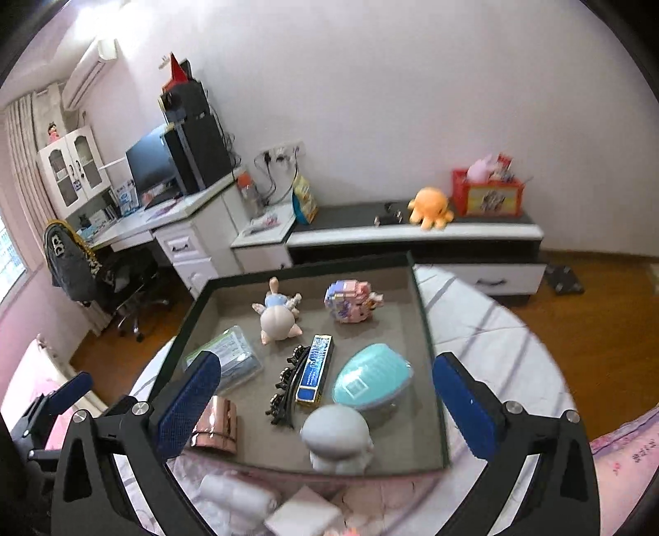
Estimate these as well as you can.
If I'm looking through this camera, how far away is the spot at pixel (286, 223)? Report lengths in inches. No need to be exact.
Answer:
48
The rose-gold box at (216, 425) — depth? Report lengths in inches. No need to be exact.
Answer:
7
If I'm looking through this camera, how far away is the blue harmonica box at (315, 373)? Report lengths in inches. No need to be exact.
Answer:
9
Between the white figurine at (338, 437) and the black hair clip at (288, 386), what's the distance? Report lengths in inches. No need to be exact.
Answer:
4
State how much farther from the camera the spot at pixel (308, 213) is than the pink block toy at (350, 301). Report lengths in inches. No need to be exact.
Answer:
38
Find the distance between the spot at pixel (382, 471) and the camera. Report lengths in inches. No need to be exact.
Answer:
6
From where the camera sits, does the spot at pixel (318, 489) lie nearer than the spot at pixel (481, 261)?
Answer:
Yes.
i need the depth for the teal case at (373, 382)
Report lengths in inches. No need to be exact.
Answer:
8
